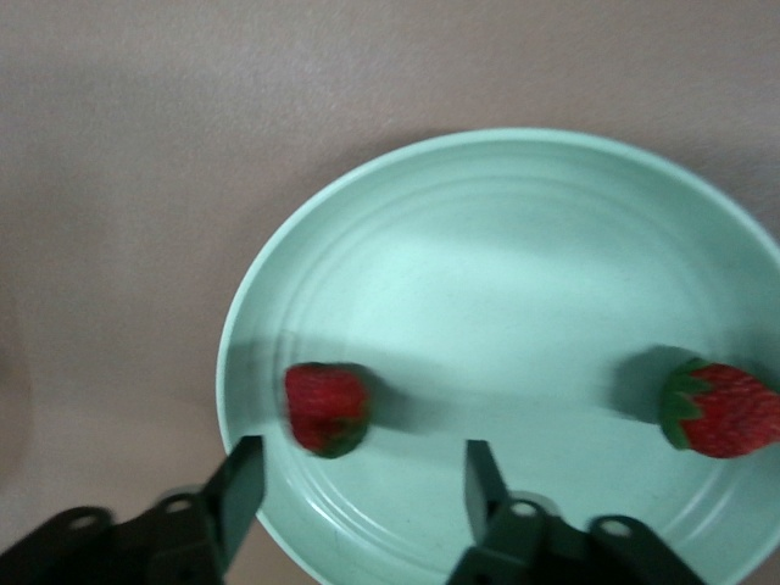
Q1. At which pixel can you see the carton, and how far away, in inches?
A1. Carton not found

